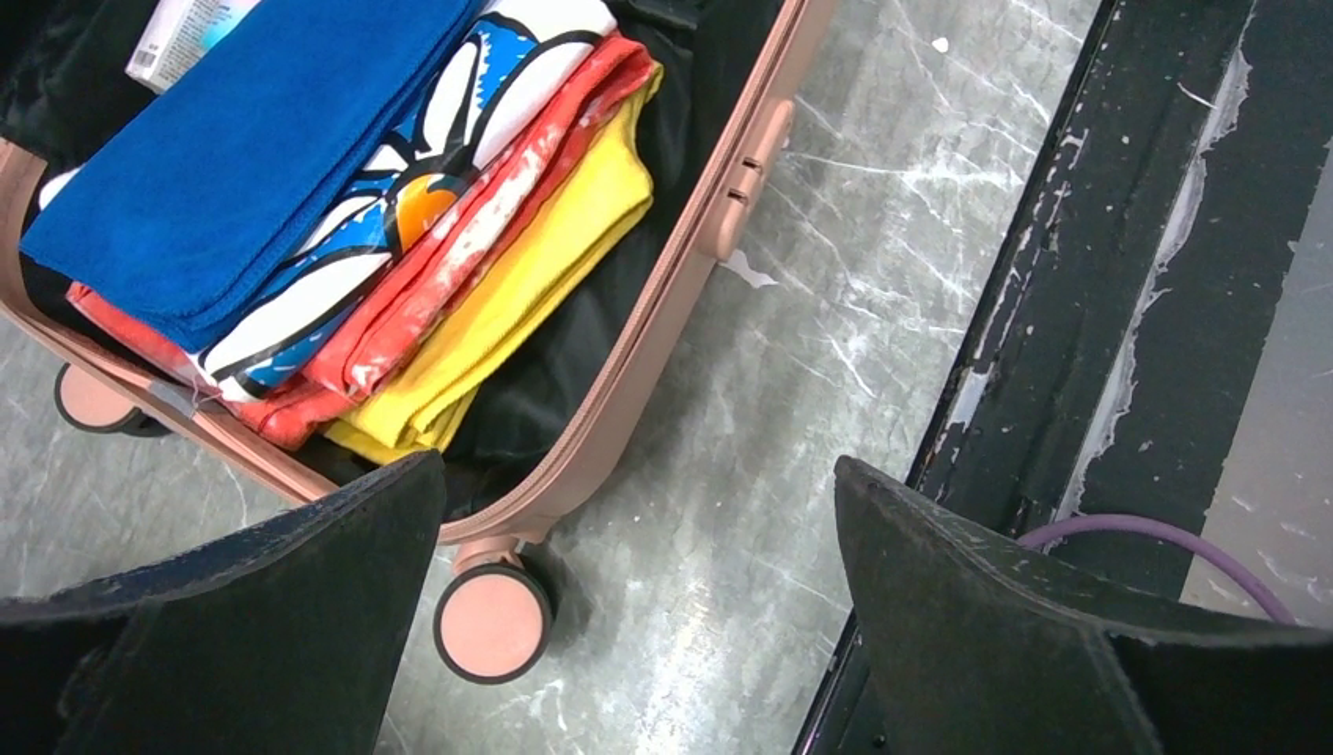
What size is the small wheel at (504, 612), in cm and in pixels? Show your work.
True span ≈ 5.5 cm
Edges: (450, 667), (537, 580)
Span in pixels = √((537 − 450)² + (667 − 580)²) = 123 px
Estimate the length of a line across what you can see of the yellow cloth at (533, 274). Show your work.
True span ≈ 20.4 cm
Edges: (368, 457), (639, 159)
Span in pixels = √((639 − 368)² + (457 − 159)²) = 403 px
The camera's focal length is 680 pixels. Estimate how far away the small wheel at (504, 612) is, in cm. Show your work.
Depth = focal length × true span / span in pixels = 680 × 5.5 / 123 = 30.4 cm
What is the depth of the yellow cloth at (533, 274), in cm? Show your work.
Depth = focal length × true span / span in pixels = 680 × 20.4 / 403 = 34.4 cm
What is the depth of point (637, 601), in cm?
35.4
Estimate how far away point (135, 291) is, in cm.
31.0
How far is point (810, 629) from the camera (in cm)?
33.2
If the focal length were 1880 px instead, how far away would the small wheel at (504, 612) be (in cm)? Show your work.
Depth = focal length × true span / span in pixels = 1880 × 5.5 / 123 = 84.1 cm
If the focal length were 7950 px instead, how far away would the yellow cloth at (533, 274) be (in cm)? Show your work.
Depth = focal length × true span / span in pixels = 7950 × 20.4 / 403 = 402.4 cm
